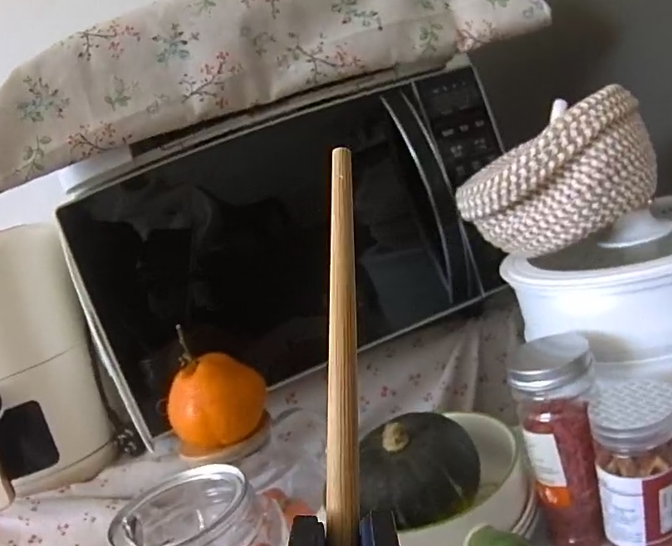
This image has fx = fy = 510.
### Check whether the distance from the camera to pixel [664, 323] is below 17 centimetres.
No

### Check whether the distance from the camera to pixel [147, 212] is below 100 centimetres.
Yes

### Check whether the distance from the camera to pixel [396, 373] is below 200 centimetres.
Yes

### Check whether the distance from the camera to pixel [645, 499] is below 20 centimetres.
No

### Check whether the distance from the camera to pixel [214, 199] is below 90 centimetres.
Yes

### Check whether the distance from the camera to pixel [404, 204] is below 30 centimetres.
No

